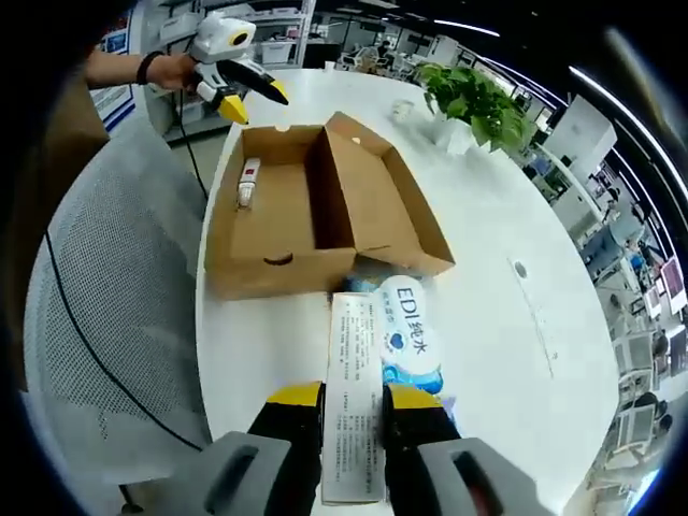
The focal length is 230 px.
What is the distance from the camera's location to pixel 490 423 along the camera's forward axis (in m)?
0.238

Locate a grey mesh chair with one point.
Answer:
(108, 323)

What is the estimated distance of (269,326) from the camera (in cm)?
25.1

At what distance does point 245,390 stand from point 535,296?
0.556 metres

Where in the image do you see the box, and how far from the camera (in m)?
(312, 204), 0.352 m

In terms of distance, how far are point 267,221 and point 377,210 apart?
0.542ft

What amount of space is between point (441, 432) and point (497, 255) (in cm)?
44.7

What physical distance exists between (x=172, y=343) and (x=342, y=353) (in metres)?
0.221

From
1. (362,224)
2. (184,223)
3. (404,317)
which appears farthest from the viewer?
(184,223)

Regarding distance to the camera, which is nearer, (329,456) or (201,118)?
(329,456)

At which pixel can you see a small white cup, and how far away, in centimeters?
[403, 108], 58.4 centimeters

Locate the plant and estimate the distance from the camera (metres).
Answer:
[473,102], 0.403 metres

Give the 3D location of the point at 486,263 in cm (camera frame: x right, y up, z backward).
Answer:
(25.5, 2.7, -38.3)

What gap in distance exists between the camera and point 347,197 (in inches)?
10.11

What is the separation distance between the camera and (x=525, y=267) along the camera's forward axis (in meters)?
0.416

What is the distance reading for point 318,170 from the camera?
367mm

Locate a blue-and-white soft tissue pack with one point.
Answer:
[403, 339]

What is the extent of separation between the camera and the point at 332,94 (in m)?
0.696

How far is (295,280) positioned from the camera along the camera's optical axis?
23.9cm

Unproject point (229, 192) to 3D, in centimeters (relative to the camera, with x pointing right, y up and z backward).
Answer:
(-17.6, 12.0, -27.0)

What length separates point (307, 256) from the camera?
206 mm

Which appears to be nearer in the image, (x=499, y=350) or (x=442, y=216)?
(x=499, y=350)
